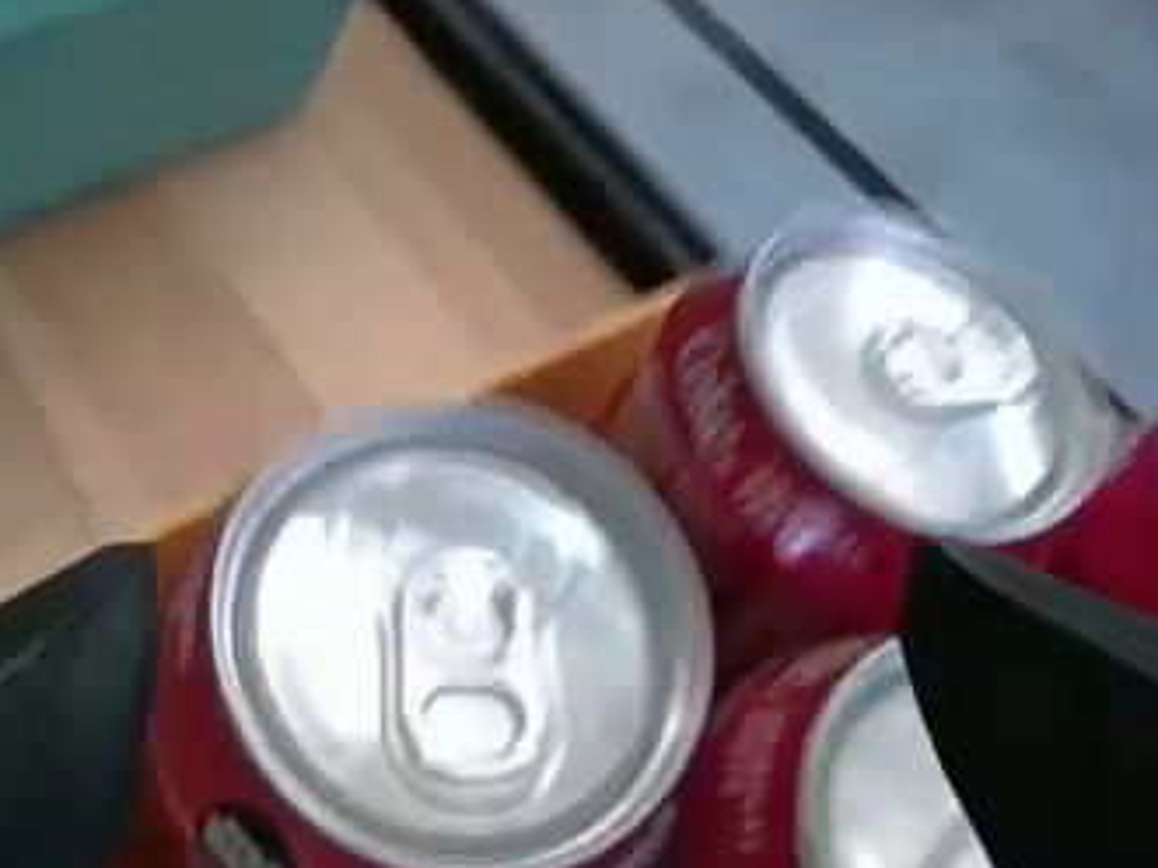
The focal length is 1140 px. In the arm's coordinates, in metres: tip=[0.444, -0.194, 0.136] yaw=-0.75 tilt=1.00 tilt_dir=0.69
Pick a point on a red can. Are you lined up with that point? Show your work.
Red can: at (432, 666)
Spot straight below the gripper: (512, 676)
Offset right in the picture: about -0.008 m
Offset up in the picture: about 0.000 m
Picture right, in the arm's axes = (cos(yaw), sin(yaw)) = (cos(-0.75), sin(-0.75)) = (0.732, -0.682)
Picture up, in the arm's axes = (-sin(yaw), cos(yaw)) = (0.682, 0.732)
Move = offset right * picture right + offset up * picture up = -0.008 * (0.732, -0.682) + 0.000 * (0.682, 0.732) = (-0.006, 0.005) m
Goal = tip + move = (0.444, -0.194) + (-0.006, 0.005) = (0.438, -0.189) m
Length of the move = sqrt((-0.006)^2 + 0.005^2) = 0.008 m
Lined up (within 0.02 m)? 0.008 < 0.02, so yes
